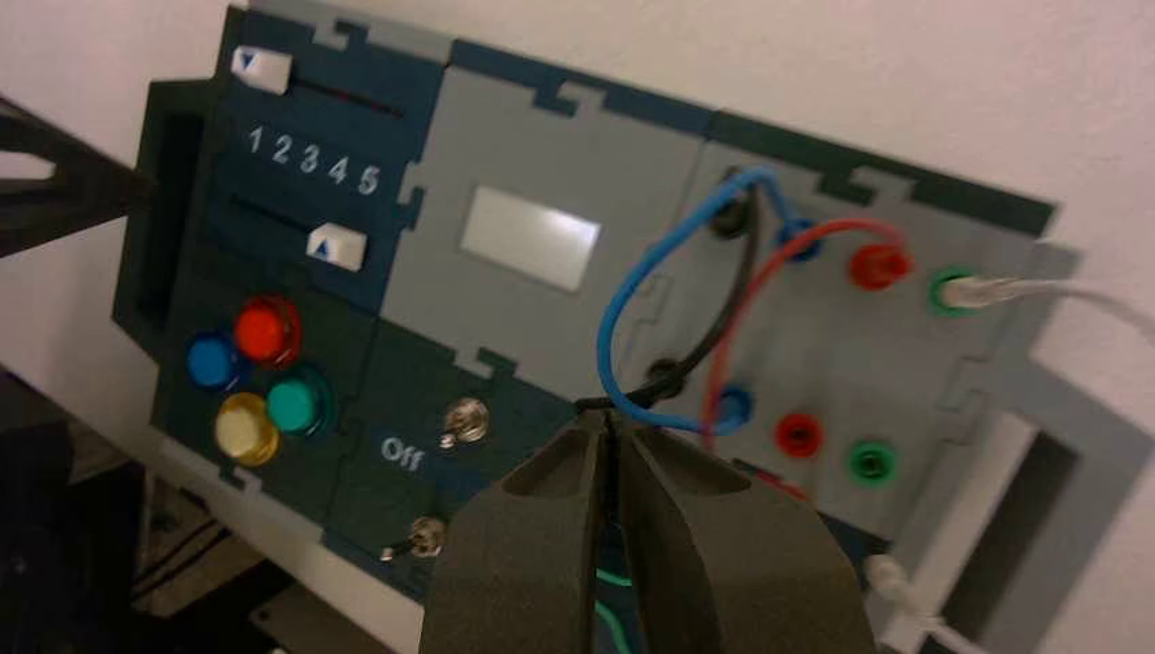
Can you estimate how wide one of the sockets actually is? A rough figure will do.

15 millimeters.

What is the distance between the camera and the sockets? A rough figure will do.

186 millimeters.

